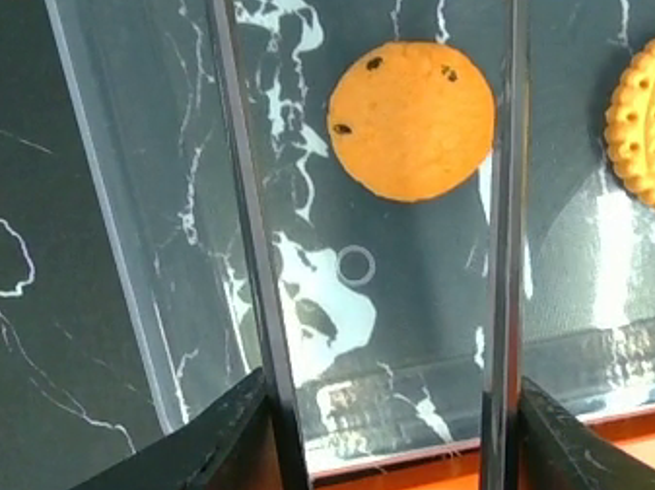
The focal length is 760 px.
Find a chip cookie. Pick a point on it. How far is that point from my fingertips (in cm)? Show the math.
Where the fingertips would meet: pixel (401, 387), depth ≈ 14.9 cm
Chip cookie: pixel (411, 117), depth ≈ 19.7 cm
Forward = object depth − fingertip depth = 19.7 − 14.9 = 4.8 cm
Right of the fingertips ≈ 0.2 cm
Down from the fingertips ≈ -6.4 cm
Total distance = √(forward² + right² + down²) = √(4.8² + 0.2² + (-6.4)²) = 8.0 cm
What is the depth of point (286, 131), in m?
0.206
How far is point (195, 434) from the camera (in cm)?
10.4
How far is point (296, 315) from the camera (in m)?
0.216
